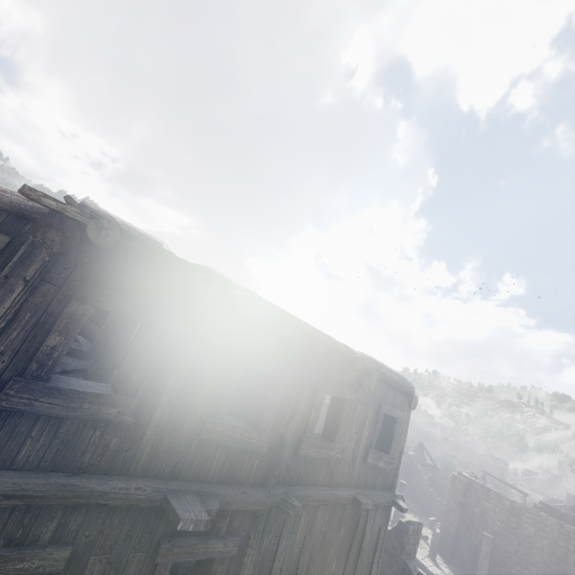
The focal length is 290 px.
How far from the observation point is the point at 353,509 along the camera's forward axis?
6547 millimetres

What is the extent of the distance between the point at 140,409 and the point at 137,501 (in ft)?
3.58

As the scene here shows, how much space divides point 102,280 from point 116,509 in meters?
2.83

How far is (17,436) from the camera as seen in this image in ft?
9.78

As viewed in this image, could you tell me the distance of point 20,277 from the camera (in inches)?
118

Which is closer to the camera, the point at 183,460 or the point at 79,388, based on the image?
the point at 79,388

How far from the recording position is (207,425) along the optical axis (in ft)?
14.0

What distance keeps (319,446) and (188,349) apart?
11.5 feet

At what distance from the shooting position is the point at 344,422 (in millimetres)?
6305

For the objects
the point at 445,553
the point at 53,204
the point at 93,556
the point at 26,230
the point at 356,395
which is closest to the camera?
the point at 53,204

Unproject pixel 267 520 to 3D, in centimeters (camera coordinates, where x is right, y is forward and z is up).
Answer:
(-35, 499, -405)

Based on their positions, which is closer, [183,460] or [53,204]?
[53,204]

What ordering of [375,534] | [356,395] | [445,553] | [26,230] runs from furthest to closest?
[445,553] → [375,534] → [356,395] → [26,230]

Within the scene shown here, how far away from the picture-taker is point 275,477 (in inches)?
200

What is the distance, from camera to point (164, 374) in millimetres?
3965

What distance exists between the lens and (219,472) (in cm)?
449

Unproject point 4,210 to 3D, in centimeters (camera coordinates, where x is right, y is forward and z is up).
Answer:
(-448, 455, 122)

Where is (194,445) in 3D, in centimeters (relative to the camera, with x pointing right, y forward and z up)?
(-136, 421, -231)

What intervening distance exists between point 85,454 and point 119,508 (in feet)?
2.84

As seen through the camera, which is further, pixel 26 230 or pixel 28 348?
pixel 26 230

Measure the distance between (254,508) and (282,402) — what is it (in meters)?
1.68

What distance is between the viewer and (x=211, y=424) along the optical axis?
4297 millimetres

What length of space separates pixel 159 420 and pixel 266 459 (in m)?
2.16
